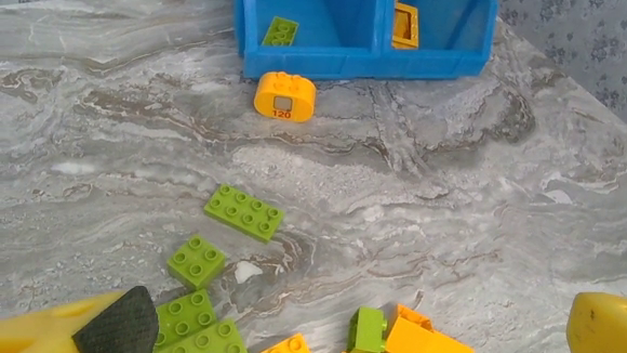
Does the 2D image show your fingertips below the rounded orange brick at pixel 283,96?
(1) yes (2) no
1
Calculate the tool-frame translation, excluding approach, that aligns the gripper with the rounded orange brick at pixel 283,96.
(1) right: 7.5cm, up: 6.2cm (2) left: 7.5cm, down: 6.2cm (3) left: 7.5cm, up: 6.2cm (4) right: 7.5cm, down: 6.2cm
2
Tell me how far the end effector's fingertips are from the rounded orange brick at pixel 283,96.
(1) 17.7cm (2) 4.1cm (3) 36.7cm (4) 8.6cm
3
